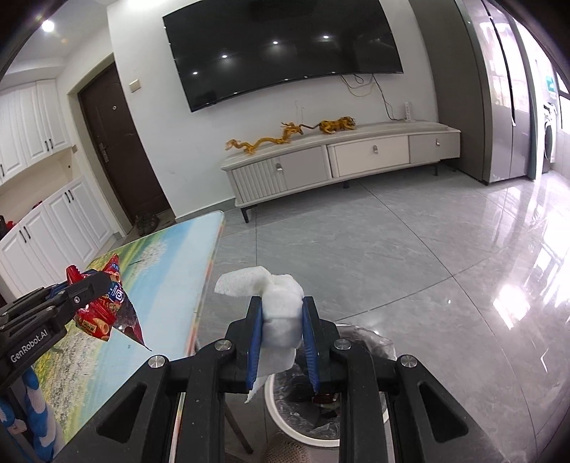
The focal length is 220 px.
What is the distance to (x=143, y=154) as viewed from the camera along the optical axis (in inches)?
72.24

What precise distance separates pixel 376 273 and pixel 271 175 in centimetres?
82.5

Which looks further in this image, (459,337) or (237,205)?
(237,205)

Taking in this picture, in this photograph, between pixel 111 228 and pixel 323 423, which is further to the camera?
pixel 111 228

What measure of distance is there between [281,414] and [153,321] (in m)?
0.266

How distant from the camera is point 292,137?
133.5 cm

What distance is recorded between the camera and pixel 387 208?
1.164 m

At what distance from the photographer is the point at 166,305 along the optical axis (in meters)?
0.298

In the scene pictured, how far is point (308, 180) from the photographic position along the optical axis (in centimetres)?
131.0

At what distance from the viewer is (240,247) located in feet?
4.057

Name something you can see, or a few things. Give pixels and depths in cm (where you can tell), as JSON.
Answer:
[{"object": "large TV", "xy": [285, 50]}, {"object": "white TV cabinet", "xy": [337, 159], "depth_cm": 125.3}, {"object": "crumpled white tissue", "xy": [273, 302], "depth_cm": 10.9}, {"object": "brown door", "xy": [114, 149], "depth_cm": 173.2}, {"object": "table", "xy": [171, 285], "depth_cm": 33.6}, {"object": "white trash bin", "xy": [285, 420], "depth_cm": 29.2}]

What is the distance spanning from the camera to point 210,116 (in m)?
1.250

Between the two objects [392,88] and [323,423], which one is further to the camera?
[392,88]

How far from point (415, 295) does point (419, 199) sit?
767 millimetres

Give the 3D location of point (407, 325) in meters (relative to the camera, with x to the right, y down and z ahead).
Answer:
(0.417, 0.257, 0.611)

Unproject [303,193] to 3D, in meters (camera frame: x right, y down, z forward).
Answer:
(0.161, -0.403, 1.573)

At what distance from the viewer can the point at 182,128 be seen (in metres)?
1.268

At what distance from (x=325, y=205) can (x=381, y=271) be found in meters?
0.658
